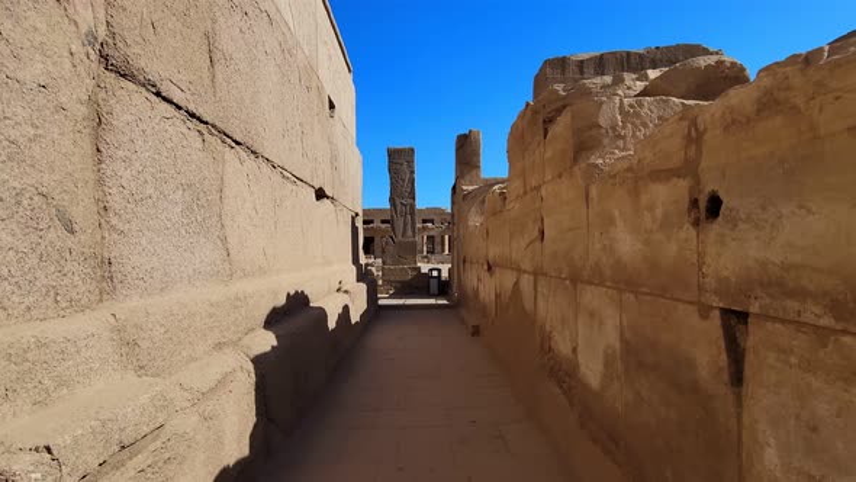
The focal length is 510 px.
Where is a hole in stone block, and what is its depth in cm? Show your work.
Location: (734, 341)
Edge pixels: (733, 309), (737, 386)
Apparent size = sqrt((737 - 733)^2 + (386 - 309)^2) = 77 px
Real size: about 33.2 cm
Depth = focal length * real size / apparent size = 510 * 33.2 / 77 = 219.9 cm
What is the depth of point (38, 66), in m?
2.226
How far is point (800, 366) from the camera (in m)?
1.917
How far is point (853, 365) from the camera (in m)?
1.741
